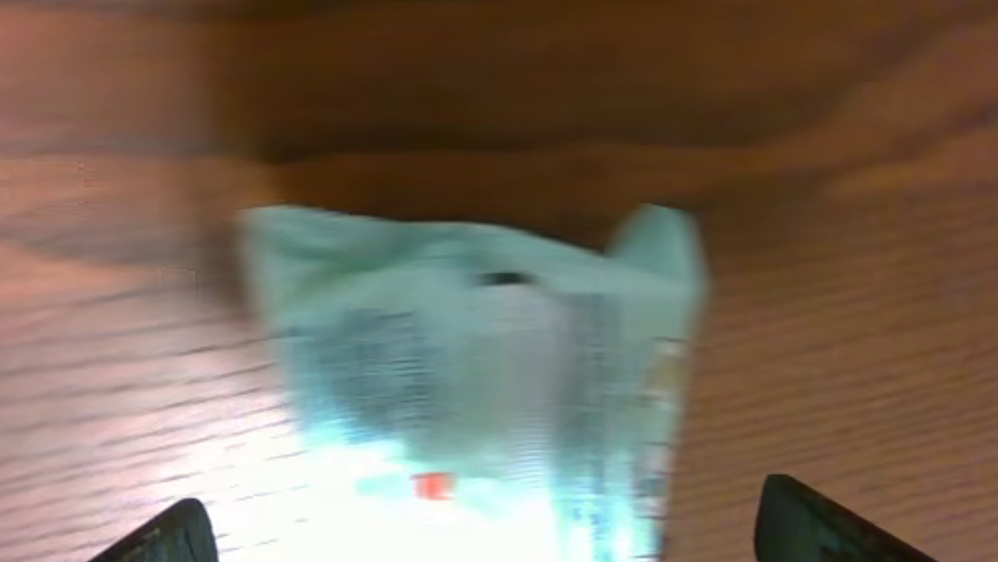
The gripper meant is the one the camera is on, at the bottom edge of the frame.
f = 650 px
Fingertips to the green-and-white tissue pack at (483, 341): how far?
That's about 5.3 cm.
